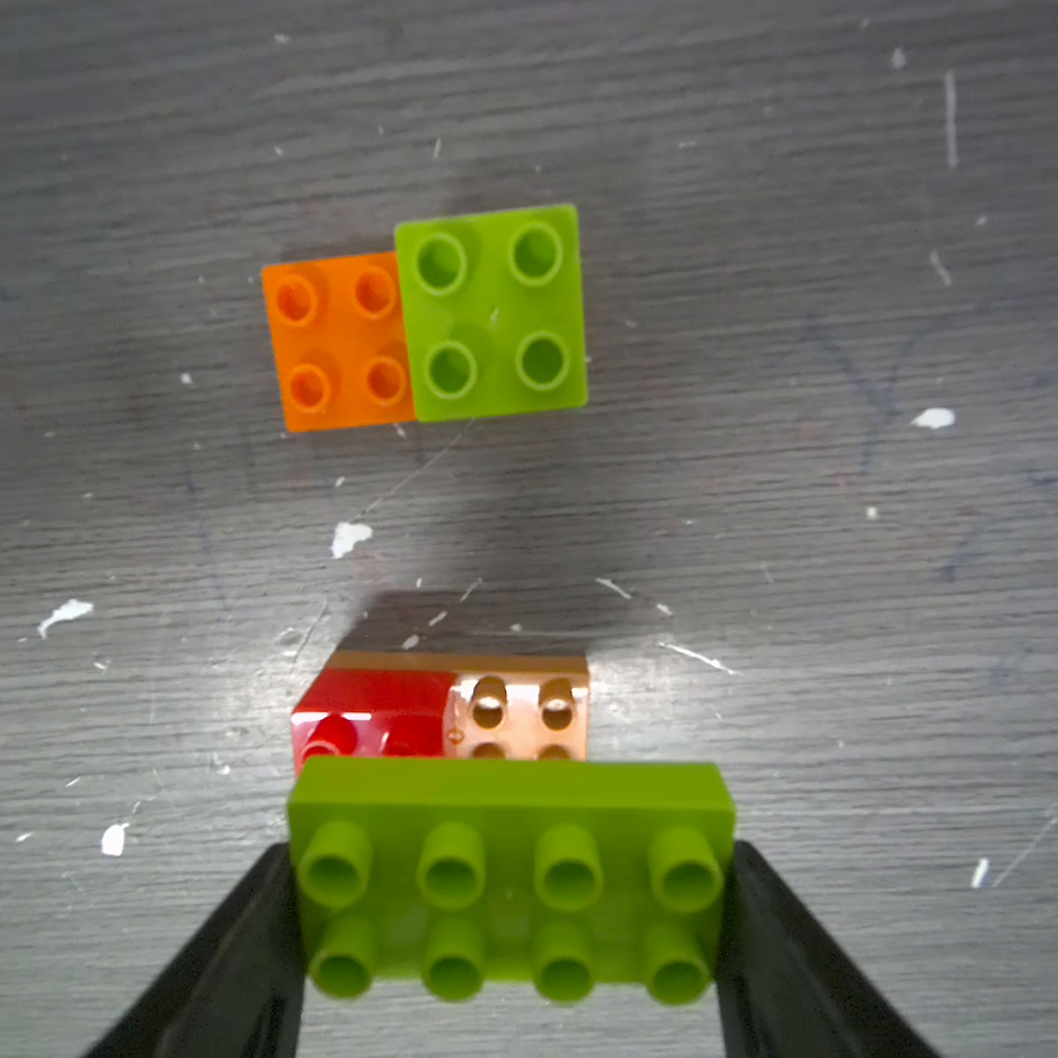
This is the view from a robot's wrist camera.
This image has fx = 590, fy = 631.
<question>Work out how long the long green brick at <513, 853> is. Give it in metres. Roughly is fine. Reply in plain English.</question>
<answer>Physically, the long green brick at <513, 853> is about 0.06 meters in length.</answer>
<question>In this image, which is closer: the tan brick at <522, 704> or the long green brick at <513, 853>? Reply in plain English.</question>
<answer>From the camera's viewpoint, the closer of the tan brick at <522, 704> and the long green brick at <513, 853> is the long green brick.</answer>
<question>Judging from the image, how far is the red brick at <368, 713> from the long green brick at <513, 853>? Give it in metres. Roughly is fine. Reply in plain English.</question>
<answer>The red brick at <368, 713> and the long green brick at <513, 853> are 0.05 meters apart.</answer>
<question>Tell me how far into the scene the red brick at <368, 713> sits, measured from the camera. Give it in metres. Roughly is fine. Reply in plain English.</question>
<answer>The distance between the camera and the red brick at <368, 713> comes out to 0.12 meters.</answer>
